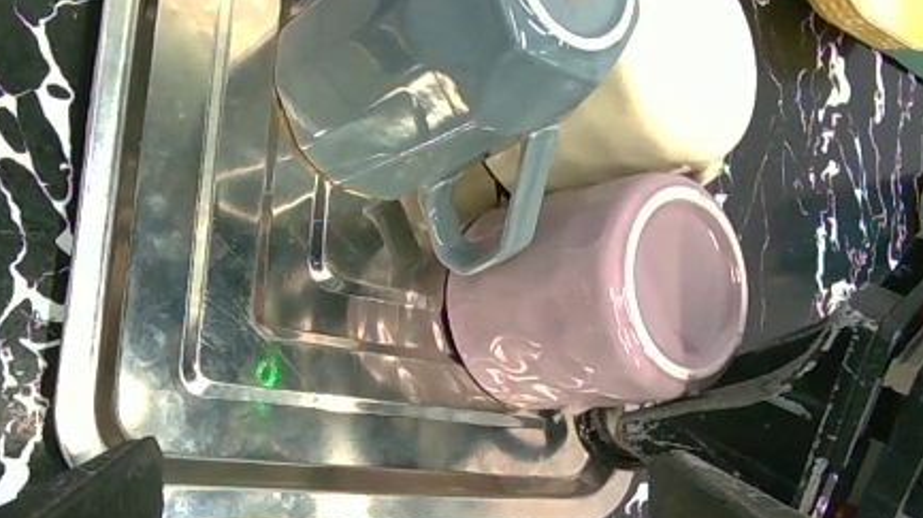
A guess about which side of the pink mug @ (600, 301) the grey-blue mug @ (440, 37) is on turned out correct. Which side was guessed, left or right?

Left.

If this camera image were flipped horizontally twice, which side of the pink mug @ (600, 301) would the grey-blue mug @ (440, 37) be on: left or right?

Left.

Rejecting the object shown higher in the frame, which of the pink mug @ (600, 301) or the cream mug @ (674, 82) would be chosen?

The pink mug.

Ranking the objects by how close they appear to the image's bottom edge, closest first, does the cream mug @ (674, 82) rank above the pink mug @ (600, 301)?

No.

